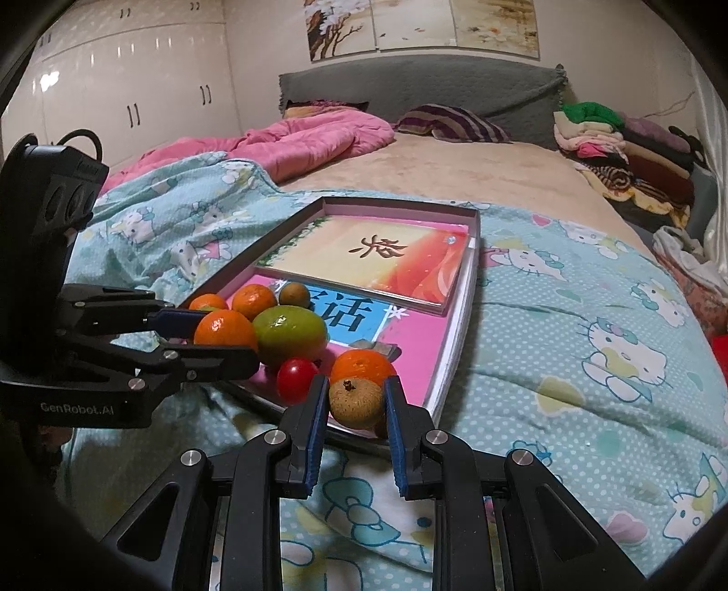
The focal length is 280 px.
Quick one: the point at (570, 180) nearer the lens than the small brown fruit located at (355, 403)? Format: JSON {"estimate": false}
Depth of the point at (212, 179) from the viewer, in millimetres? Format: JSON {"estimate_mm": 464}
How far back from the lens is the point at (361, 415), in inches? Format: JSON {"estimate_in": 4.5}
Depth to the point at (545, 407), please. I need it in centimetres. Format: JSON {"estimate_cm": 14.0}
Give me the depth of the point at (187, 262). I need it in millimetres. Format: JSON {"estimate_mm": 311}
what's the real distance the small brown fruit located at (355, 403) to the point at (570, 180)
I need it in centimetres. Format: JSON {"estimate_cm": 92.1}
